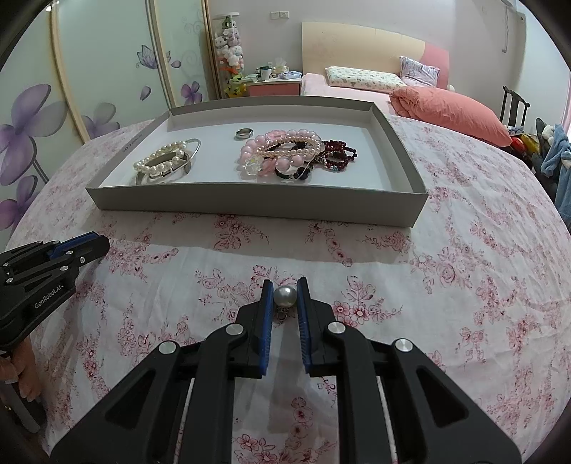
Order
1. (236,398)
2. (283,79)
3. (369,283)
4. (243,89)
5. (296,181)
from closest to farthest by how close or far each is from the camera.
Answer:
(236,398) < (369,283) < (296,181) < (283,79) < (243,89)

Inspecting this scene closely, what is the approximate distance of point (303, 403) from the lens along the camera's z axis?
0.087 meters

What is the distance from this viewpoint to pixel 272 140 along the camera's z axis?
22.8cm

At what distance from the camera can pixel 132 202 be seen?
17.0cm

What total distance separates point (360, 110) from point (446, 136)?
169mm

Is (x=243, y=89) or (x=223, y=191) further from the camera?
(x=243, y=89)

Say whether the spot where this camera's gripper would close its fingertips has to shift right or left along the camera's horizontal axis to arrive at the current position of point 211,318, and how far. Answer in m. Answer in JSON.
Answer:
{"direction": "left", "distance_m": 0.045}

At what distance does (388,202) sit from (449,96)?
1.275m

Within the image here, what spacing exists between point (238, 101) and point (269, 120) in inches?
2.36

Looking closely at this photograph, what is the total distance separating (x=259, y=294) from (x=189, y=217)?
93 mm

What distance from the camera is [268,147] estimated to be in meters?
0.227

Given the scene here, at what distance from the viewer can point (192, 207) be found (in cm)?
16.6

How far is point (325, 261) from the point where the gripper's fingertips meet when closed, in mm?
33

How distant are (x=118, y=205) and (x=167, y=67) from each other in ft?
5.091

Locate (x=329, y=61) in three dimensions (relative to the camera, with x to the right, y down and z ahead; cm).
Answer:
(40.3, -155.9, 154.2)

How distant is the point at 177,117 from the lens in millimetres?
299

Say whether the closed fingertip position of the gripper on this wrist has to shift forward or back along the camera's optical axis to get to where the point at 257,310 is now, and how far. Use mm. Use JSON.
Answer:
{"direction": "back", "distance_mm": 36}

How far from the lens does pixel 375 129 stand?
0.804 ft

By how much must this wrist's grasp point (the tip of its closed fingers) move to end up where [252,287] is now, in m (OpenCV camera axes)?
(-0.021, -0.002, 0.002)

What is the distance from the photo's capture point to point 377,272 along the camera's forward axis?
13.4 centimetres

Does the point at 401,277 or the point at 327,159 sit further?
the point at 327,159

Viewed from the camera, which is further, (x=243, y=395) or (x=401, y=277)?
(x=401, y=277)

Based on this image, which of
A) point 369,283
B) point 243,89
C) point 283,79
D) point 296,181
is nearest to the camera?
point 369,283

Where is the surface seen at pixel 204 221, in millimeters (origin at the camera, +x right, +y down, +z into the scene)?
(-65, -9, 168)

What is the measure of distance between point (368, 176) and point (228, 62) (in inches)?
81.78

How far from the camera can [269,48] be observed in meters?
1.547

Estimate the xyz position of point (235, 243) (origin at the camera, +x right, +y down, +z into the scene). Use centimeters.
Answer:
(-3.6, 0.8, 15.4)
